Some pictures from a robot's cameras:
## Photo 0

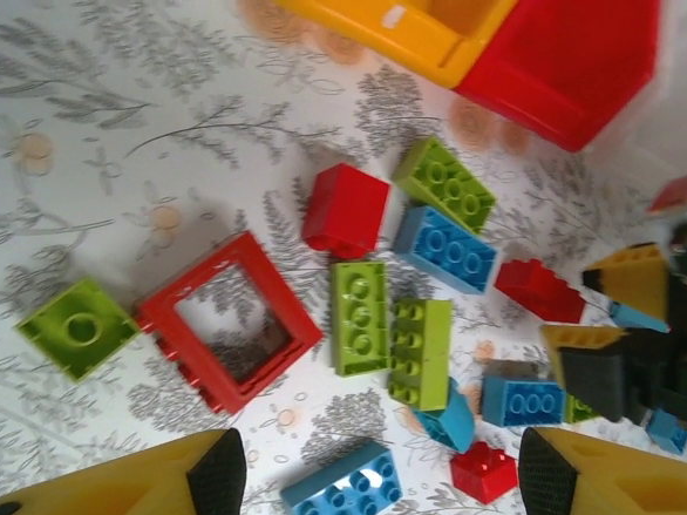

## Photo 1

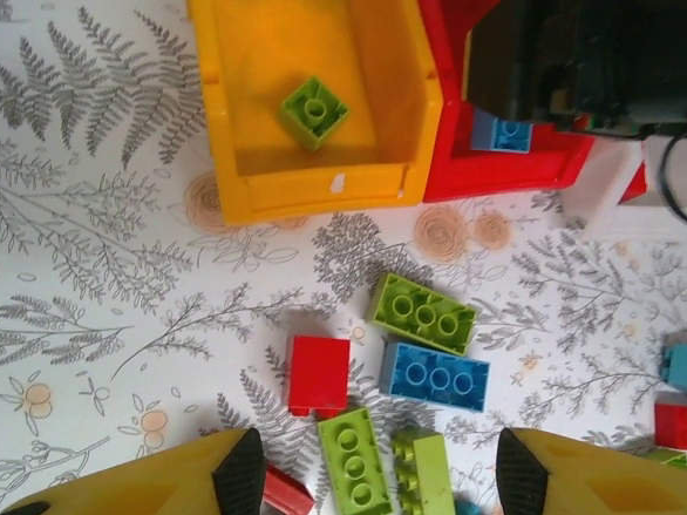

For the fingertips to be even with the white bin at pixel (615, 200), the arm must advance 8.8 inches.
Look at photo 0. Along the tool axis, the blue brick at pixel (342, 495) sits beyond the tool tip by 3.9 inches.
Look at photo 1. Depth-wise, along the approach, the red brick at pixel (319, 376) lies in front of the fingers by 5.1 inches.
